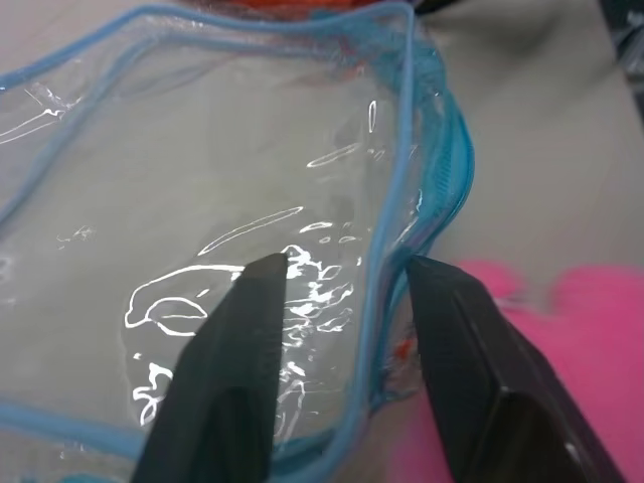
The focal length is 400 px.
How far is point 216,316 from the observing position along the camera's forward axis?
2.82 inches

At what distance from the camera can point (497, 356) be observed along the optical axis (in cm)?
6.2

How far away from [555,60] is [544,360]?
23.0cm

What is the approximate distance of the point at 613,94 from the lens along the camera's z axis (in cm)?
21.0

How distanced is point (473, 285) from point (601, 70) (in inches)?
8.73

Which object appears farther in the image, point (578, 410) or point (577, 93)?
point (577, 93)

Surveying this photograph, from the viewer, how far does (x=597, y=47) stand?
0.235 m

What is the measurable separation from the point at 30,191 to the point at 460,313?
206mm

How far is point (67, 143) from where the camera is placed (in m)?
0.202

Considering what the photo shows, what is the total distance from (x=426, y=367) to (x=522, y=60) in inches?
8.64

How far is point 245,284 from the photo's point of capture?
0.079m

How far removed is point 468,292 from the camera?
7.4cm

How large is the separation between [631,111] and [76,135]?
0.286m

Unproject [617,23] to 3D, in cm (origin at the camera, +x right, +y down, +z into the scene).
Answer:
(18.6, -13.8, 24.7)

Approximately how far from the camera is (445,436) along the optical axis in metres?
0.073

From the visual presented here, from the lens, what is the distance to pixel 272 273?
3.32 inches

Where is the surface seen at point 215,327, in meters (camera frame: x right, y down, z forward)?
(-0.019, 0.015, 0.070)

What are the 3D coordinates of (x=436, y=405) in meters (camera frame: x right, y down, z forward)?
(0.022, 0.031, 0.076)
